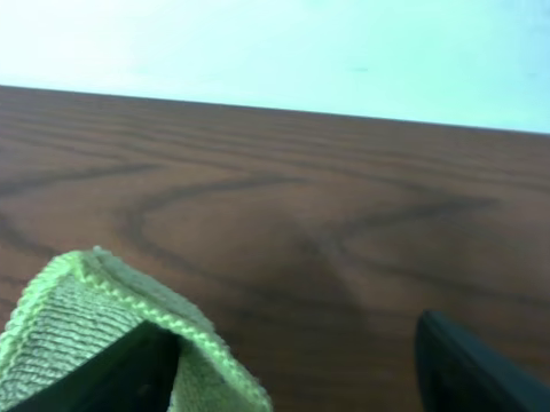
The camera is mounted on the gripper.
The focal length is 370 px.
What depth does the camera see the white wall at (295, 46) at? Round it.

About 25 centimeters.

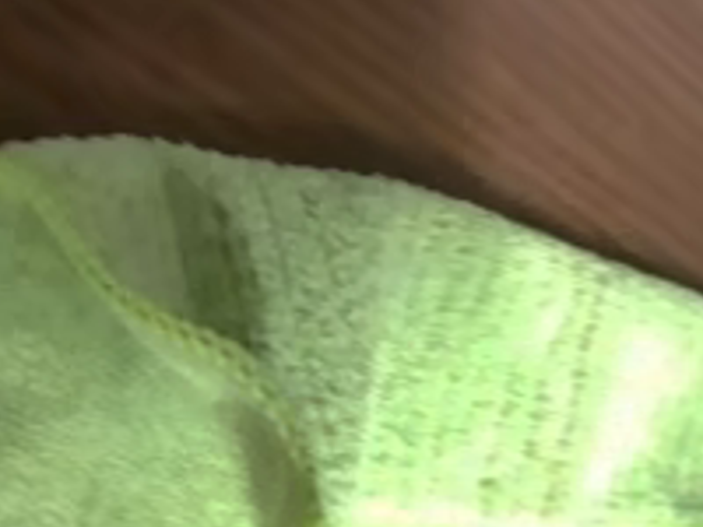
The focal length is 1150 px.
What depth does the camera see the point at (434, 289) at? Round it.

About 21 centimeters.

